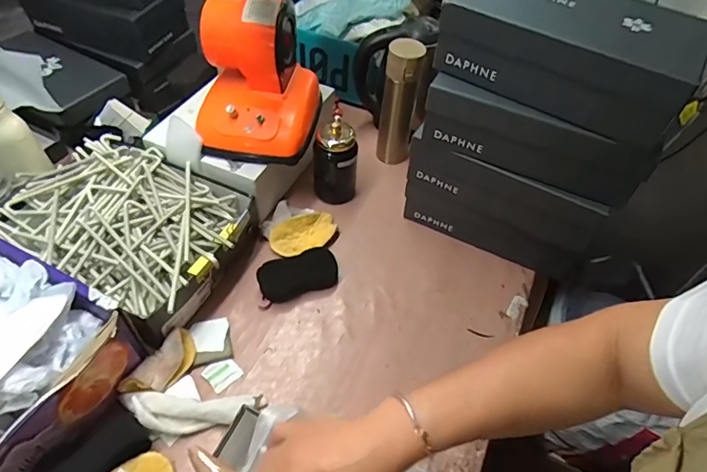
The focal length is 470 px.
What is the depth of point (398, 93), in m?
0.865
